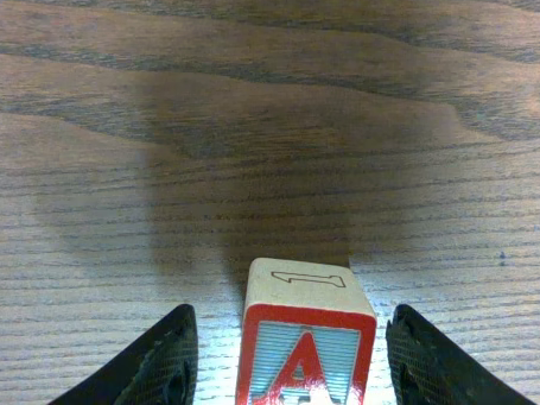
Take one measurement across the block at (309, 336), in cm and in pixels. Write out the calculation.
Real size ≈ 2.9 cm
Edge pixels: (243, 330), (373, 342)
Apparent size = √((373 − 243)² + (342 − 330)²) = 131 px
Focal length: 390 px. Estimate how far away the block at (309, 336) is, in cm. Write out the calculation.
Distance = focal length × real size ÷ apparent size = 390 × 2.9 ÷ 131 = 8.6 cm
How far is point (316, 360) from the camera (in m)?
0.085
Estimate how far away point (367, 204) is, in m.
0.111
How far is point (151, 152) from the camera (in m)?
0.106
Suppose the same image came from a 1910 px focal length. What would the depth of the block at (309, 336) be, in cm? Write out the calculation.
Distance = focal length × real size ÷ apparent size = 1910 × 2.9 ÷ 131 = 42.3 cm
